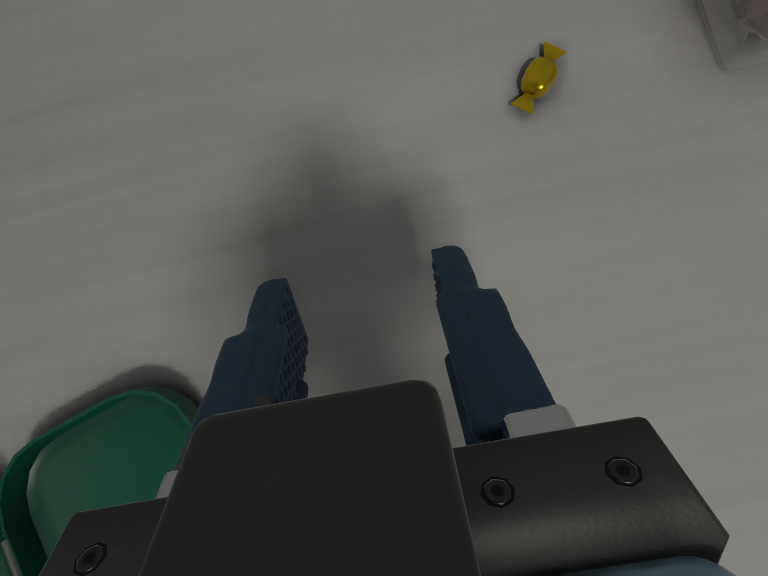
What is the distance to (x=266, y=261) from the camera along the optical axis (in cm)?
23.0

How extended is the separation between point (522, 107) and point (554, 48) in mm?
35

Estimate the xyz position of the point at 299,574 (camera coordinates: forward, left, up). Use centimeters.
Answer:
(3.8, 0.7, -2.4)

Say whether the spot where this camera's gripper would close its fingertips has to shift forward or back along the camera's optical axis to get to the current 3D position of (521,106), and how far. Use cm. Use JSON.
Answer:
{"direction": "forward", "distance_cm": 6.5}

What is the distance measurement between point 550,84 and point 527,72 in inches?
0.50

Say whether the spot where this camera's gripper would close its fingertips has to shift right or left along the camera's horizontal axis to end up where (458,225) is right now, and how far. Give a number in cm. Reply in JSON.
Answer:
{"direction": "right", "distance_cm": 4.3}

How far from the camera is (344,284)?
22.6 cm

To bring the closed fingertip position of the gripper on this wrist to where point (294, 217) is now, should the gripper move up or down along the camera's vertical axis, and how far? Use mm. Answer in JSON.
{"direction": "up", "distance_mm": 39}

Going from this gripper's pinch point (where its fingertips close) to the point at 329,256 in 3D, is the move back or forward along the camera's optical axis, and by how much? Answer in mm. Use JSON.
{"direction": "forward", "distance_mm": 70}

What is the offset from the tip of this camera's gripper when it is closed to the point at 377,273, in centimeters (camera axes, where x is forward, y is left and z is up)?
(6.7, -0.3, 1.0)

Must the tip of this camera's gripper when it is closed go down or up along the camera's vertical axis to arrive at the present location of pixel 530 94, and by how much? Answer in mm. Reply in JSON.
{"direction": "up", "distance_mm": 99}

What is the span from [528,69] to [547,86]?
0.013 meters

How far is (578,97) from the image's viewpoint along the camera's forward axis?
0.227 meters

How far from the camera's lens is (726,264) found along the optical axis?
8.41 inches

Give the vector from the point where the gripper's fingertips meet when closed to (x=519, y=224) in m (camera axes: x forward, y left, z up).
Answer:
(0.064, -0.073, 0.034)

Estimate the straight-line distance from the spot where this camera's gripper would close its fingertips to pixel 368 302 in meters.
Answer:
0.066

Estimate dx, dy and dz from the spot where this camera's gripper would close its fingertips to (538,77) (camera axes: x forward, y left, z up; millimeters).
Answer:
(61, -81, 105)

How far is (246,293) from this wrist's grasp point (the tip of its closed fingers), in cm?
9.5

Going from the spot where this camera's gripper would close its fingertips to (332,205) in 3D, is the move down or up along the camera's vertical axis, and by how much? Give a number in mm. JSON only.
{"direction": "up", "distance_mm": 45}

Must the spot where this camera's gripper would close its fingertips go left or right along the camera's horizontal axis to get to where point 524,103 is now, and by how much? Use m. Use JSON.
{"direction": "right", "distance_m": 0.075}
